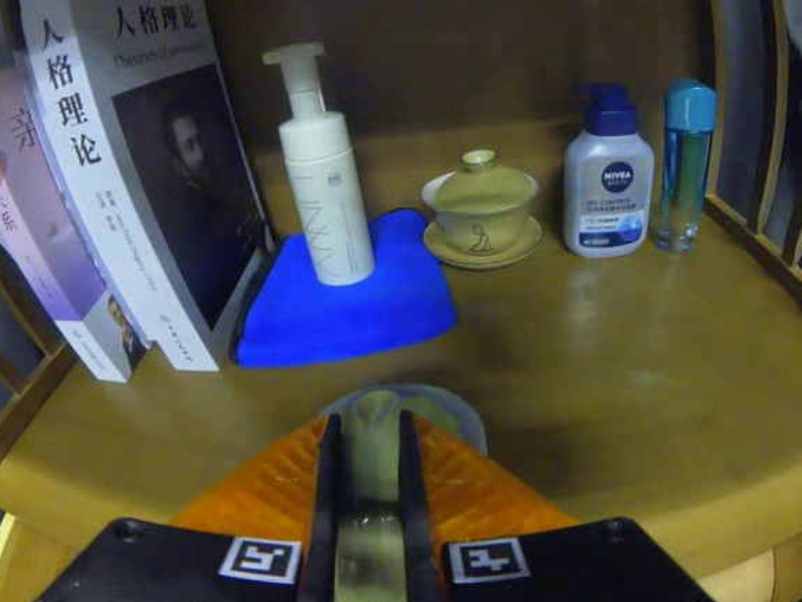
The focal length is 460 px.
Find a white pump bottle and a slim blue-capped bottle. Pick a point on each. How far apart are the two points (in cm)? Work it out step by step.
White pump bottle: at (324, 175), depth ≈ 26.7 cm
Slim blue-capped bottle: at (687, 167), depth ≈ 25.0 cm
Gap in the image plane ≈ 23.9 cm
Depth gap = 26.7 − 25.0 = 1.7 cm
Total distance = √(gap in the image plane² + depth gap²) = √(23.9² + 1.7²) = 24.0 cm
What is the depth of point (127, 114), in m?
0.202
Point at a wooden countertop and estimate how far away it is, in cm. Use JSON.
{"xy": [619, 376], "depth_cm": 20.6}
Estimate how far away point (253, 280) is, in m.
0.332
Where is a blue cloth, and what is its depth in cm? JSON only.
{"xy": [348, 306], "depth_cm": 26.6}
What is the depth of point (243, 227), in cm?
33.4
